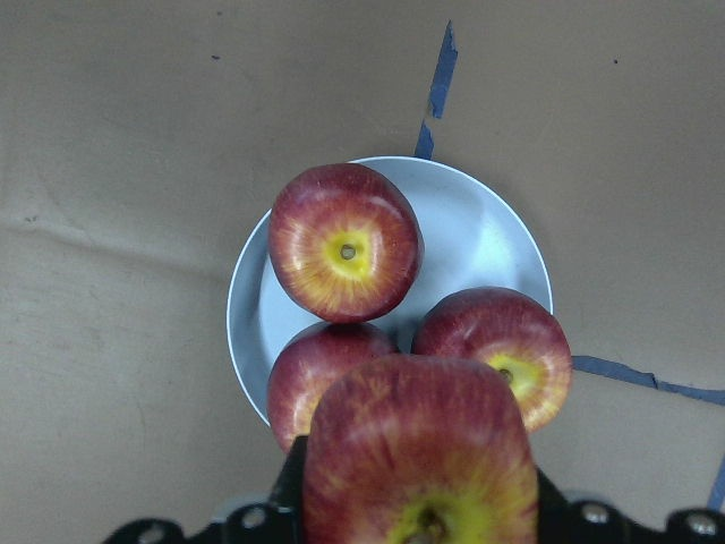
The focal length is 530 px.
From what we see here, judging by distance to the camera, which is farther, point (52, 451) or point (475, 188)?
point (52, 451)

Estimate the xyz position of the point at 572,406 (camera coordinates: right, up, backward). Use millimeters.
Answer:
(129, -82, -325)

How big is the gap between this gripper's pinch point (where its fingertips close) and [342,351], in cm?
10.1

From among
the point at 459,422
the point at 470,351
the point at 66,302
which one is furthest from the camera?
the point at 66,302

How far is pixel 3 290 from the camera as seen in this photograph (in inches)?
12.11

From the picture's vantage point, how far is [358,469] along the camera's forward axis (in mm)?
120

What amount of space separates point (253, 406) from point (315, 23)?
0.22 m

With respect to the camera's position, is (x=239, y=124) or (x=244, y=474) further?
(x=244, y=474)

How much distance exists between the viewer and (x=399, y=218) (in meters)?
0.24

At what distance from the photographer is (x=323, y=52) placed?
29.7 cm

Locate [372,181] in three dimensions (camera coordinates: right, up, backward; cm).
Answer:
(0.4, 4.3, -24.4)

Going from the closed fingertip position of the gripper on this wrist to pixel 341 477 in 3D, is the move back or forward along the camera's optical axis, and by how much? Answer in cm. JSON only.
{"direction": "back", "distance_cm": 4.0}

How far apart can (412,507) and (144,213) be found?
0.25 meters

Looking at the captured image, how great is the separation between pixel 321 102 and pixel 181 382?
0.606 feet

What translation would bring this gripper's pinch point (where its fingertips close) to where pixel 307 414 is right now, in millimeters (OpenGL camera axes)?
(-39, -9, -89)

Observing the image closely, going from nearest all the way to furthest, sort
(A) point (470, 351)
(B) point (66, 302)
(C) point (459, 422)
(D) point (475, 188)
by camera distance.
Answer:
(C) point (459, 422), (A) point (470, 351), (D) point (475, 188), (B) point (66, 302)

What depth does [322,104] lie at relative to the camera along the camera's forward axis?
300mm

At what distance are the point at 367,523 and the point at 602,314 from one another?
0.813 feet

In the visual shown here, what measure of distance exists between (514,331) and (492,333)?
0.035 ft

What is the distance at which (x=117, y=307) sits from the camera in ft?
1.02

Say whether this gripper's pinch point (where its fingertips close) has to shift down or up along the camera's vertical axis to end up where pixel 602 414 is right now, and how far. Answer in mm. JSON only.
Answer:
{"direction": "down", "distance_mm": 29}

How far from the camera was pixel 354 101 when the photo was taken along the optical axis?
30.0 centimetres

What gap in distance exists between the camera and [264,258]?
30.0cm

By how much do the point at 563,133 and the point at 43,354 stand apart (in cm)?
33.3

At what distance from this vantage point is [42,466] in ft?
1.05

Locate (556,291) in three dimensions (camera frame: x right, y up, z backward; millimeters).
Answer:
(116, -11, -315)
